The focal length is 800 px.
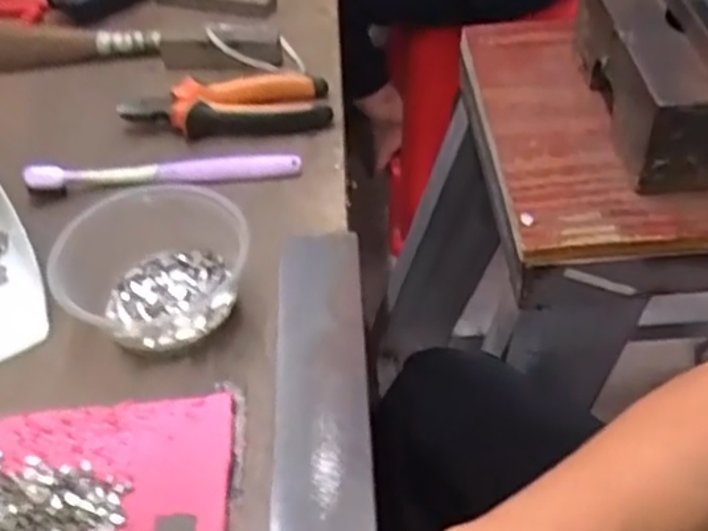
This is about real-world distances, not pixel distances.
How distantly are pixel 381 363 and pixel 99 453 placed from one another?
0.723m

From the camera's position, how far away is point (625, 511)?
0.316 meters

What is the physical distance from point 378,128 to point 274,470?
3.365 feet

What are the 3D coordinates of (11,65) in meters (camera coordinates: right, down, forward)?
(-0.280, -0.164, 0.670)

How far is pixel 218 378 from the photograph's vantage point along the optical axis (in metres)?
0.445

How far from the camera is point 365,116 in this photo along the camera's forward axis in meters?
1.366

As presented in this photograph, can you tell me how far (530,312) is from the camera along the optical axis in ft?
1.968

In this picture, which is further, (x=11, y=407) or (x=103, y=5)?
(x=103, y=5)

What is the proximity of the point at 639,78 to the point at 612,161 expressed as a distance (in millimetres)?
73

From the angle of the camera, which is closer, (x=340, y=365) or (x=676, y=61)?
(x=340, y=365)

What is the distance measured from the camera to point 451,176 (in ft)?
2.846

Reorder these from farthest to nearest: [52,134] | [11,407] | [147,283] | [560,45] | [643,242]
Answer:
[560,45] > [52,134] > [643,242] > [147,283] > [11,407]

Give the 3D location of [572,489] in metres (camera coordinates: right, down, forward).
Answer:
(0.092, 0.094, 0.333)

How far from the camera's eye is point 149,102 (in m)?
0.599

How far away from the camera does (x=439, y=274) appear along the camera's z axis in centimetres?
101.6

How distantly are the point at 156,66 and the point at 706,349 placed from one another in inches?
36.72

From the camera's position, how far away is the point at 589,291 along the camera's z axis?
1.910 feet

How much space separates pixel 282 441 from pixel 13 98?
1.339ft

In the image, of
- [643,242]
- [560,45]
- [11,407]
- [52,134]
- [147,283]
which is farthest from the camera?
[560,45]

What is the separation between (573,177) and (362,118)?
0.804 metres

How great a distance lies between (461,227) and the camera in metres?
0.951

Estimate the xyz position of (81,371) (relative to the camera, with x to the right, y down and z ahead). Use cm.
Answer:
(-15.1, 5.9, 45.2)
